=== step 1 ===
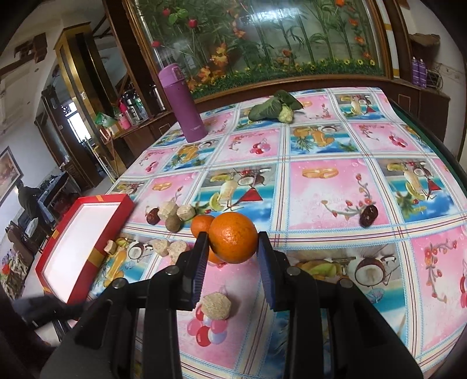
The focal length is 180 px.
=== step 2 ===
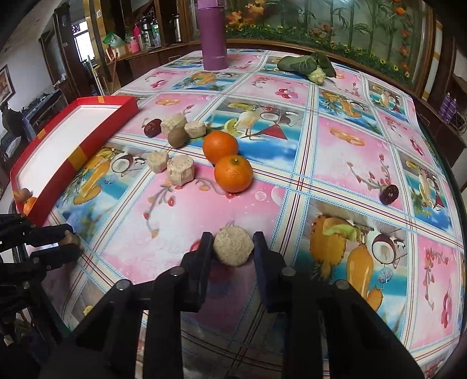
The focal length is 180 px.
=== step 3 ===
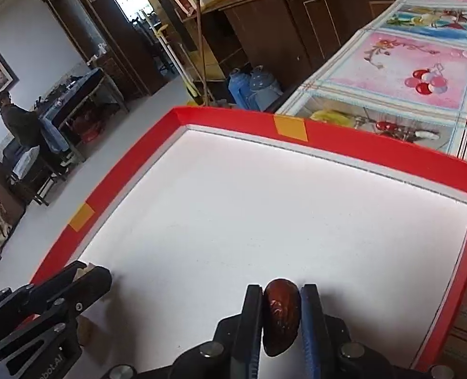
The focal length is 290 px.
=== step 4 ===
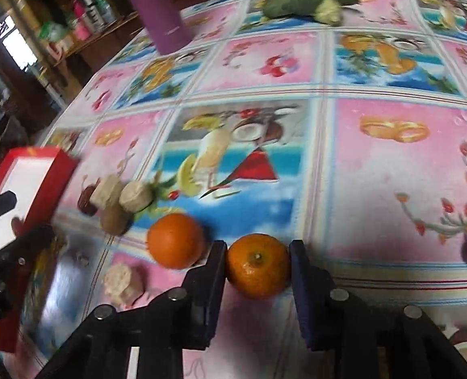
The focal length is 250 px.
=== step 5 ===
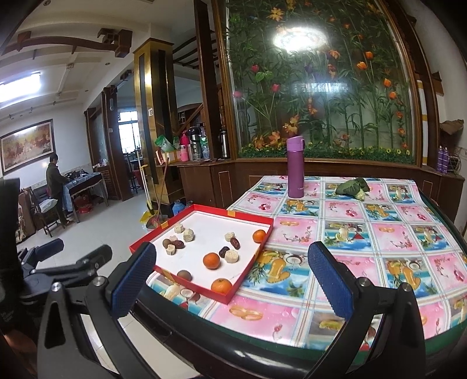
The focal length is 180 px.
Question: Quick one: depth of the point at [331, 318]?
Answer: 18.7 centimeters.

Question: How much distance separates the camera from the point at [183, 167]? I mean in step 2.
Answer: 15.5 centimeters.

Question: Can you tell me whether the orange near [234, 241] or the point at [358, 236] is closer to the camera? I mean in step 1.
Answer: The orange near [234, 241].

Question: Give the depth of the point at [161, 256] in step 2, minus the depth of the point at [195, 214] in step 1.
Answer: -13.1 centimeters.

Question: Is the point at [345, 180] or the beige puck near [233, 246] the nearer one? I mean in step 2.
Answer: The beige puck near [233, 246].

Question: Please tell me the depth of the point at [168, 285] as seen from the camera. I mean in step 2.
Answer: 6.7 centimeters.

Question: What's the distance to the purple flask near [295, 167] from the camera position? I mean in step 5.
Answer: 60.7 centimeters.

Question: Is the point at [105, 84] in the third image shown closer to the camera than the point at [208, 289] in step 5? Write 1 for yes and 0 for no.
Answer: 0

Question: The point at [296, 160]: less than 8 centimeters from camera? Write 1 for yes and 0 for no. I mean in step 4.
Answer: 0

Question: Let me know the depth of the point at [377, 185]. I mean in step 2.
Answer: 15.8 centimeters.

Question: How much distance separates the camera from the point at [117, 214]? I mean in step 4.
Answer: 17.3 centimeters.

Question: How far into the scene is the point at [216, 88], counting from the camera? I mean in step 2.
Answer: 29.9 centimeters.

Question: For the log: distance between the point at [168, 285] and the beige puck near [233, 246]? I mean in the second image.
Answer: 5.4 centimeters.

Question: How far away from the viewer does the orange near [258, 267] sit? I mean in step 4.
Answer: 10.2 centimeters.

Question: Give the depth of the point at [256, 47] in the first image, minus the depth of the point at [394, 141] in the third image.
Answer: 82.8 centimeters.

